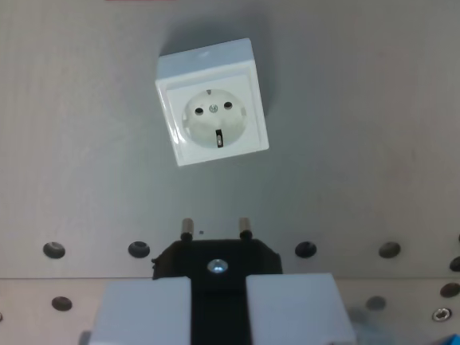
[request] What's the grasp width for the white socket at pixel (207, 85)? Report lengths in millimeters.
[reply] 59 mm
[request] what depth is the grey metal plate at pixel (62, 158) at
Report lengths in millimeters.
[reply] 365 mm
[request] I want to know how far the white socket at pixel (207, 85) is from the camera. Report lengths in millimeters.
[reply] 286 mm
